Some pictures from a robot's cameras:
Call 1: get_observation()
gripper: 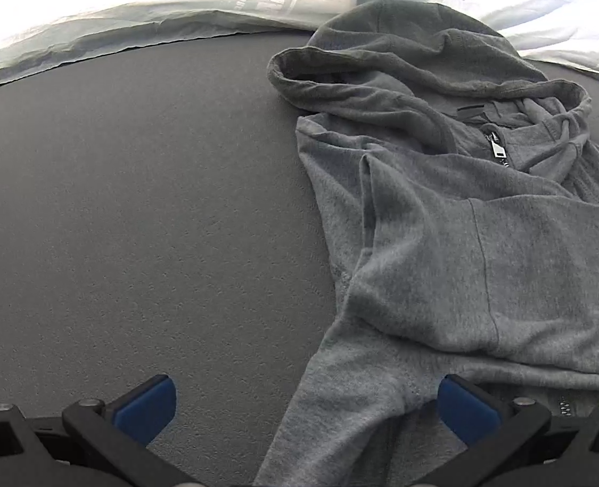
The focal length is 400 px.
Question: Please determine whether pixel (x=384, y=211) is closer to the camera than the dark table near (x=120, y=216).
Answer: yep

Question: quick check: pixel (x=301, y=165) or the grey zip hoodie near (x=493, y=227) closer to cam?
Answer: the grey zip hoodie near (x=493, y=227)

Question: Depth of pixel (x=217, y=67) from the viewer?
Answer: ~0.361 m

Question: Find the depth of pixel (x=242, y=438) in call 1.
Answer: ~0.164 m

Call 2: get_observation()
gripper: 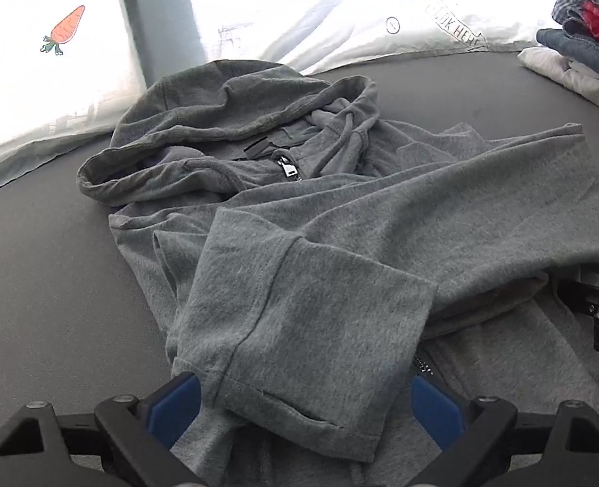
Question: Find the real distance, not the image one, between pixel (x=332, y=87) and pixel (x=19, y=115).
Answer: ~0.387 m

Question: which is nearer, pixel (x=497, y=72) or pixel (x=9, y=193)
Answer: pixel (x=9, y=193)

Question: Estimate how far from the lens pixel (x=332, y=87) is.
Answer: ~0.390 m

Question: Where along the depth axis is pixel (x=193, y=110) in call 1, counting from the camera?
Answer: ~0.317 m

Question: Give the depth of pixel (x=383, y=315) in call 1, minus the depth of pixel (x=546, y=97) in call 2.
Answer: -0.278 m

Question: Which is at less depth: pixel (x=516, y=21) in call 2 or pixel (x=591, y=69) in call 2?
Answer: pixel (x=591, y=69) in call 2

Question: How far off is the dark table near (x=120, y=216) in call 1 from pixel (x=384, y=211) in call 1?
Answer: ~0.170 m

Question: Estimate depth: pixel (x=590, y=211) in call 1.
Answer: ~0.209 m

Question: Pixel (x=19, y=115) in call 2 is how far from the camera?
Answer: ~0.397 m

